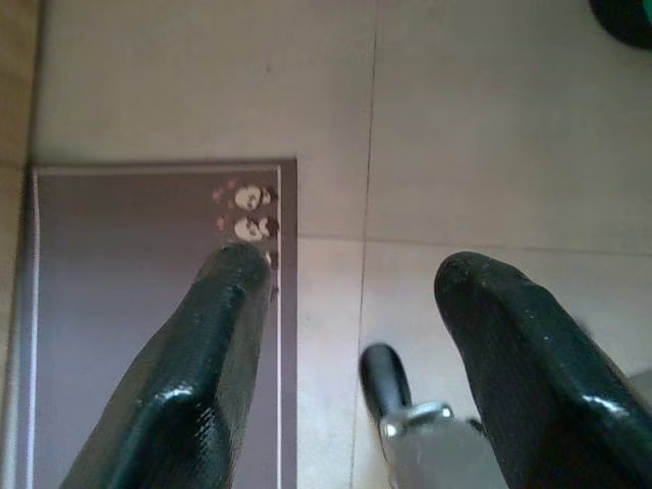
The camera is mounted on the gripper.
The camera is separated from point (548,310) by 6.8 cm.
The camera is separated from point (12,311) by 65.3 cm.
The camera is separated from point (345,366) by 64.6 cm.
The camera is separated from point (260,129) by 66.1 cm.
The camera is separated from point (218,344) by 6.1 cm.
The camera is separated from point (311,429) by 64.5 cm.
Seen from the camera, point (338,312) lies at a depth of 64.9 cm.
